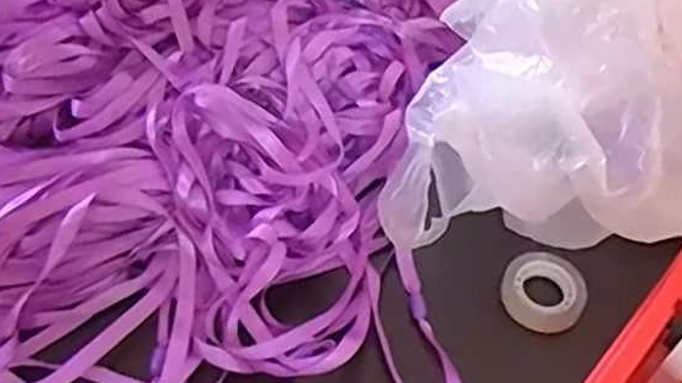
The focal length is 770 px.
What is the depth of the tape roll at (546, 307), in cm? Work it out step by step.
Opposite edges: (499, 293), (587, 293)
True span ≈ 5.2 cm
Span in pixels = 587 - 499 = 88 px
Depth = focal length × true span / span in pixels = 770 × 5.2 / 88 = 45.5 cm
